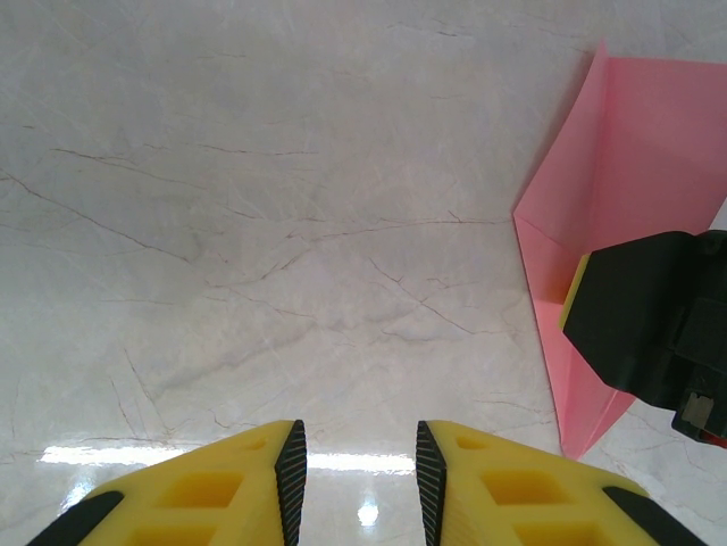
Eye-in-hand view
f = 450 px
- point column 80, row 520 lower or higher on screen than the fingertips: lower
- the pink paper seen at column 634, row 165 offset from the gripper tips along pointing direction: 14.5cm
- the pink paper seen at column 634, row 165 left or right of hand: right
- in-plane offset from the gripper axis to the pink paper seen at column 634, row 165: 13.3cm right / 2.6cm up
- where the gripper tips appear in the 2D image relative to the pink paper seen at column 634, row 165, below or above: below
